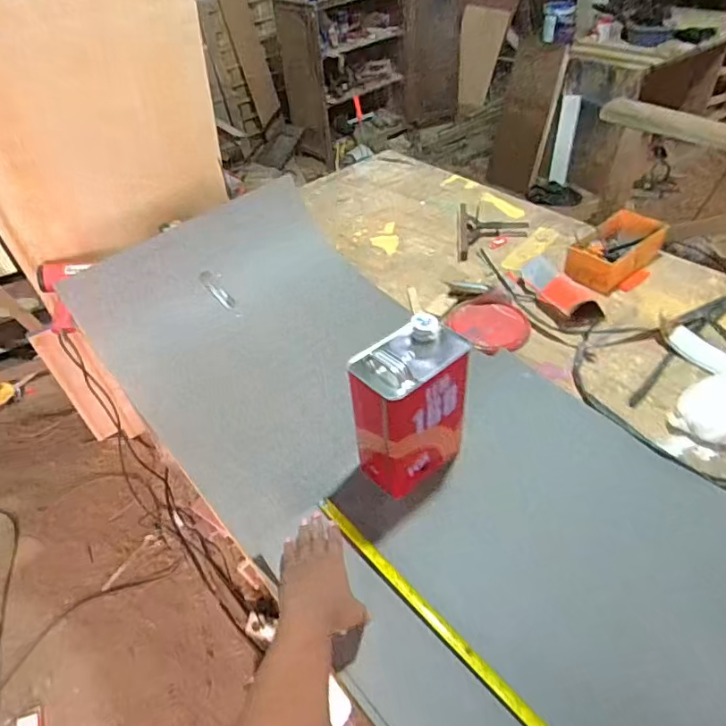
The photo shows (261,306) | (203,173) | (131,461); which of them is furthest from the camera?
(131,461)

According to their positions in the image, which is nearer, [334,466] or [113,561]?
[334,466]

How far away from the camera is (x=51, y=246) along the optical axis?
1319mm

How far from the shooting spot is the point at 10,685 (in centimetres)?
151.8

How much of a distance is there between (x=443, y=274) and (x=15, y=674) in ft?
5.596

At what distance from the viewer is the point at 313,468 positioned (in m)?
0.913

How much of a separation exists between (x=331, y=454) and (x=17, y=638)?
1393 millimetres

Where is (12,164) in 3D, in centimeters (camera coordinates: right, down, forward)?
(-78.0, -44.4, 115.6)

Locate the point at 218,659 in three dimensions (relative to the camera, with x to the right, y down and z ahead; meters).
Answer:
(-0.418, 0.858, 1.502)

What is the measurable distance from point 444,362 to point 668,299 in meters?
0.753

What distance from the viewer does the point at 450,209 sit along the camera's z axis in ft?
5.252

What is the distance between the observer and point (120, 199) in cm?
135.8

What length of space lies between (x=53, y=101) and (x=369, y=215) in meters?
0.864

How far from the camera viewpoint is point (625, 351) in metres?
1.093

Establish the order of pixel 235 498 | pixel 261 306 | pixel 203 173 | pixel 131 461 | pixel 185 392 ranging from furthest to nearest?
pixel 131 461 → pixel 203 173 → pixel 261 306 → pixel 185 392 → pixel 235 498

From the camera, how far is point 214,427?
97.9 cm

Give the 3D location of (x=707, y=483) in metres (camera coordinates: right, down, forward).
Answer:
(0.547, 0.191, 0.823)

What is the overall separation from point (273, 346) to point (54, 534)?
133.1 centimetres

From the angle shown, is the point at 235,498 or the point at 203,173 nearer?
the point at 235,498

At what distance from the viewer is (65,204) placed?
128.5 centimetres

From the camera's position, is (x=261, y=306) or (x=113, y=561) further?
(x=113, y=561)

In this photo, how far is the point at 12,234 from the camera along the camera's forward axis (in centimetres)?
124.0

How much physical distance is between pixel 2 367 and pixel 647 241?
2651 mm
